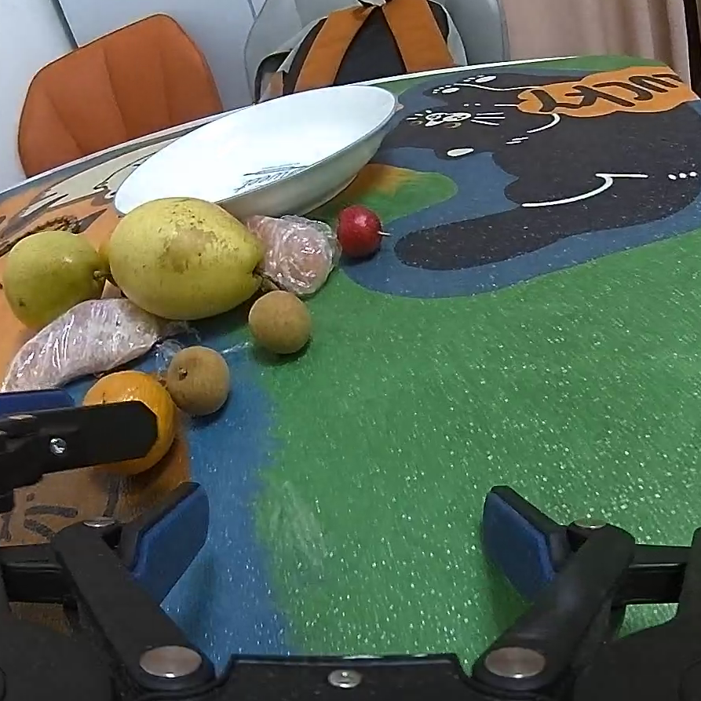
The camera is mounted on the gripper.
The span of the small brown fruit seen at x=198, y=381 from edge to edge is 1.0 inches.
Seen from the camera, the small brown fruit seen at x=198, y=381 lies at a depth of 8.8 inches.
